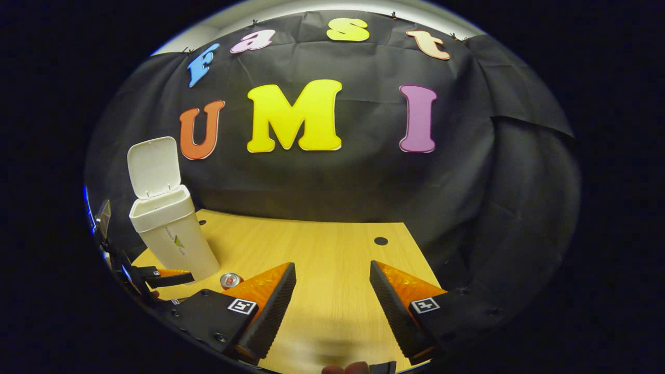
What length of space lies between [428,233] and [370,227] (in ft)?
1.040

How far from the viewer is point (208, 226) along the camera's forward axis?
62.1cm

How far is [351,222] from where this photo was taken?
736 mm

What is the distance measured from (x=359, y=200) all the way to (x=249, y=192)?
1.536 feet

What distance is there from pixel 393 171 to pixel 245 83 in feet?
2.403

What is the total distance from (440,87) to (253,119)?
789 millimetres

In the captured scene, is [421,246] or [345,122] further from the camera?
[421,246]

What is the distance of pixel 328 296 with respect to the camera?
1.198ft

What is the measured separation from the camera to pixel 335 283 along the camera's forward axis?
1.362 feet

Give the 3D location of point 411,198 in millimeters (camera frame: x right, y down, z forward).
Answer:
(334, 29, 647)

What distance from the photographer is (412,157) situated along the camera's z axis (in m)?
0.567

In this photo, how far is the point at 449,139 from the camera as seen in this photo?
52.0cm

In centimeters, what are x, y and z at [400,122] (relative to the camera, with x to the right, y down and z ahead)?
(24.1, -28.4, 51.1)

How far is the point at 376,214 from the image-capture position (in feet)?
2.271

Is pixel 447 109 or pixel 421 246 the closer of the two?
pixel 447 109

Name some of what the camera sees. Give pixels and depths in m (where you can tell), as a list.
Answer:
- open bin (174, 234)
- can (231, 280): 0.270 m

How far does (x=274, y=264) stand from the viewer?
1.561 feet

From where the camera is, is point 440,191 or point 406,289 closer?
point 406,289
